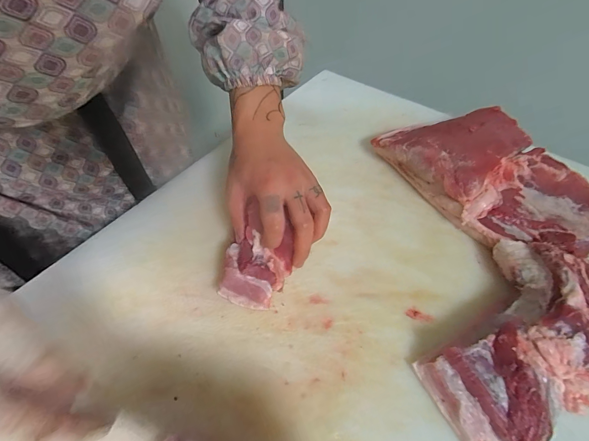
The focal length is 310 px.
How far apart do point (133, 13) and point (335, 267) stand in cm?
30.4

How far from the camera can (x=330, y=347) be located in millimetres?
323

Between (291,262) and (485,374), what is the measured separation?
0.213 metres

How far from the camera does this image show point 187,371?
12.15 inches

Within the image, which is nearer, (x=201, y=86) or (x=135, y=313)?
(x=135, y=313)

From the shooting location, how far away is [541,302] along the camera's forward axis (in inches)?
12.18

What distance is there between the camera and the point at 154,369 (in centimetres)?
30.8

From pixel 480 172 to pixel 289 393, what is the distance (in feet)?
1.154

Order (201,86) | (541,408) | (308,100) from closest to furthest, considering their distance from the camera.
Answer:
(541,408)
(308,100)
(201,86)

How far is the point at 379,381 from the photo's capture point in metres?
0.302

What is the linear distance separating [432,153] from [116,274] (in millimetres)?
432

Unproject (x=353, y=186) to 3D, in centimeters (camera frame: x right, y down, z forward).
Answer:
(9.1, -5.2, 46.8)

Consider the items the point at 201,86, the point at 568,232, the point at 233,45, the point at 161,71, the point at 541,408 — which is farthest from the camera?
the point at 201,86

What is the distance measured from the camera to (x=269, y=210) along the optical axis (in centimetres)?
31.8

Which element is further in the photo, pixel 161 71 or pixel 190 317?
pixel 161 71

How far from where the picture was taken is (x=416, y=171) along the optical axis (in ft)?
1.467

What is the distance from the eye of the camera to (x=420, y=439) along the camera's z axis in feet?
0.882

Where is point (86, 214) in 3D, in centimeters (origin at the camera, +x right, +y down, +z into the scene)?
(-30.9, -0.9, 48.8)

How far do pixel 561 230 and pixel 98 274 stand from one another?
0.567m

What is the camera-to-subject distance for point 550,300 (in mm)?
303

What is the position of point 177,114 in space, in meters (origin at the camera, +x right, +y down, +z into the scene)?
(-0.182, -0.166, 0.501)

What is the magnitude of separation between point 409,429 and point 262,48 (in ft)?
1.308
